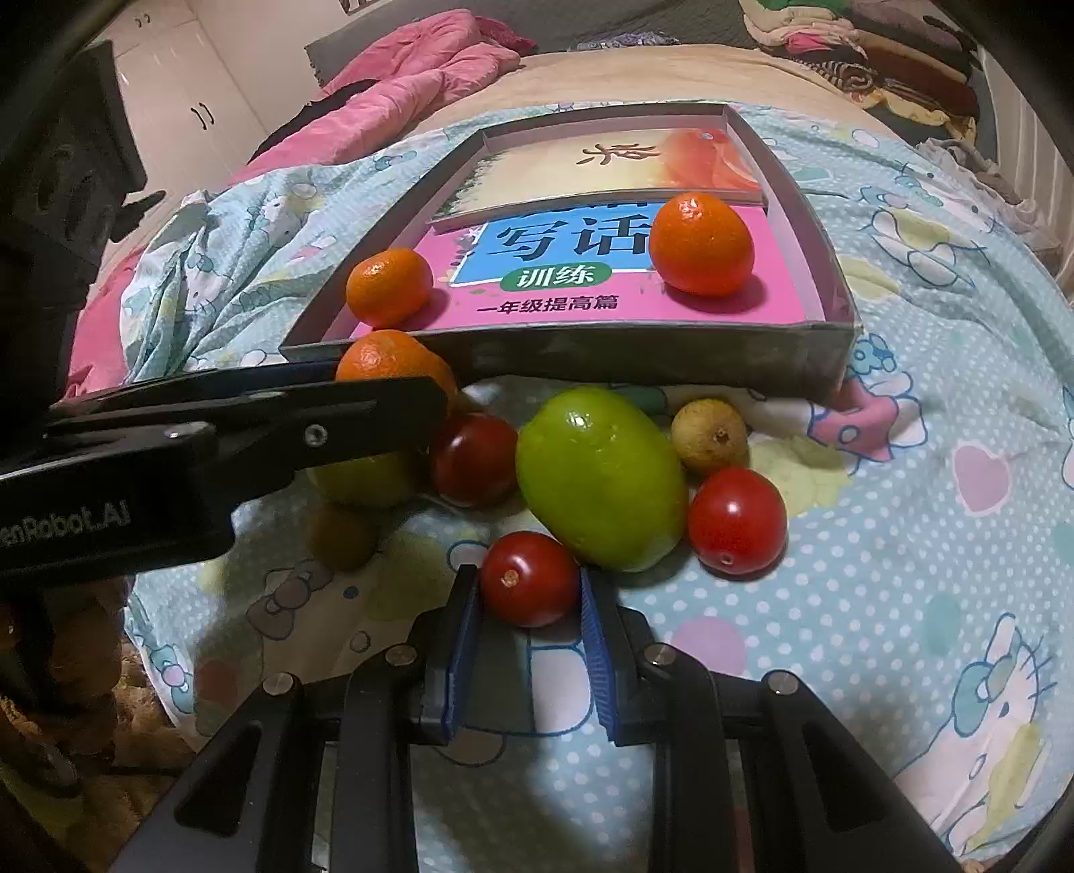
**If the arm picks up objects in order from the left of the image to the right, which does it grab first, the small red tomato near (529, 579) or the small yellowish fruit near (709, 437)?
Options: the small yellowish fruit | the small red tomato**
the small red tomato

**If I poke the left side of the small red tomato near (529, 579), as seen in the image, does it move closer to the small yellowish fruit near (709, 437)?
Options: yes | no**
yes

